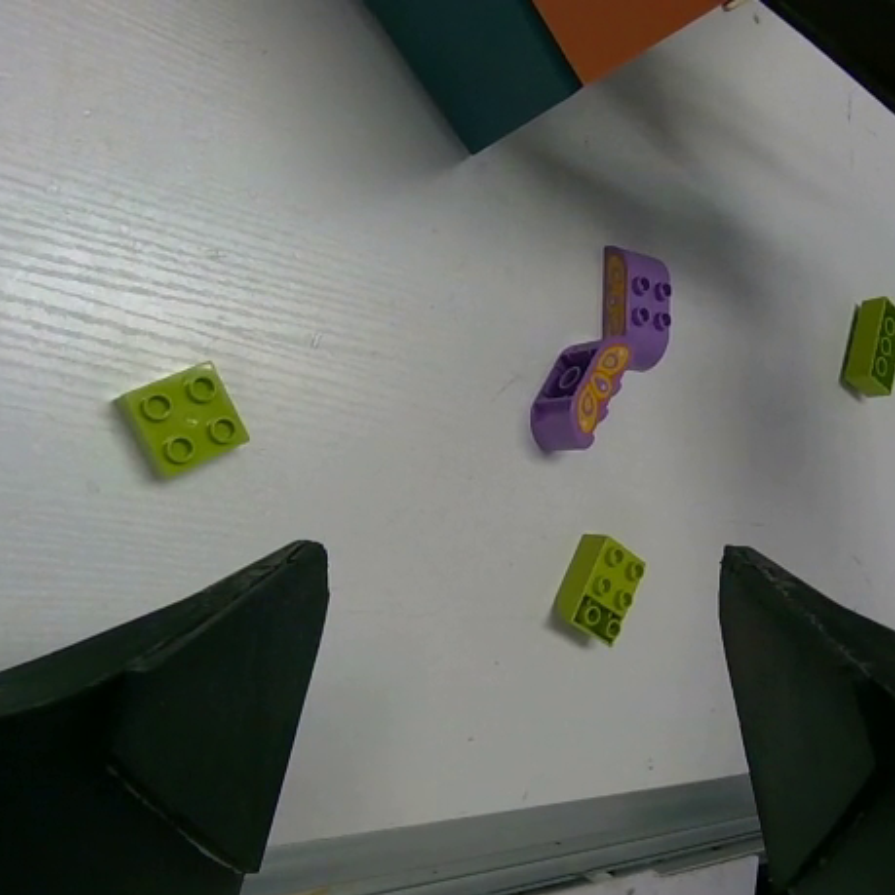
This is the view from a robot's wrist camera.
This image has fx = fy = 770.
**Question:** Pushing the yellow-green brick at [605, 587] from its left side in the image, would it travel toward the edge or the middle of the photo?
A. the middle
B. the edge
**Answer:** B

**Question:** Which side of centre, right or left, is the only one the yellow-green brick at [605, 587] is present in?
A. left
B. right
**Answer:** B

